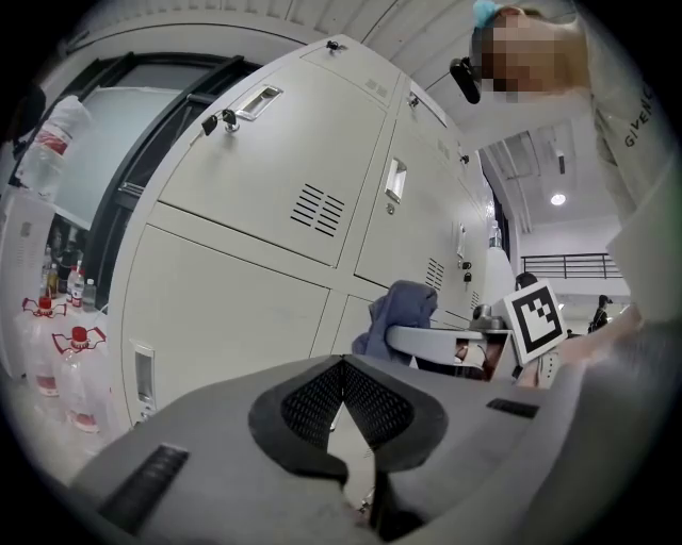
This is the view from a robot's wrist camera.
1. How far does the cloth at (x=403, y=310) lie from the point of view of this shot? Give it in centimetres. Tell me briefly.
Close to 17.6cm.
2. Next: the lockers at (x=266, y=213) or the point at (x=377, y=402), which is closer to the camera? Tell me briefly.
The point at (x=377, y=402).
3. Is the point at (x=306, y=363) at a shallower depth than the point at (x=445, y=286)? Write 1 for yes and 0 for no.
1
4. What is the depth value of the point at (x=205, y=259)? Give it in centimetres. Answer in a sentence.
Its depth is about 15.3cm.
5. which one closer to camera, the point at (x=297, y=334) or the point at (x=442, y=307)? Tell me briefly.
The point at (x=297, y=334), it seems.
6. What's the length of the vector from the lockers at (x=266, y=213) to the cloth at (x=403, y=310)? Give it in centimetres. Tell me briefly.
Around 20.5cm.
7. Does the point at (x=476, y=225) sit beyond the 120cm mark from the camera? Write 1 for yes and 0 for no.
0
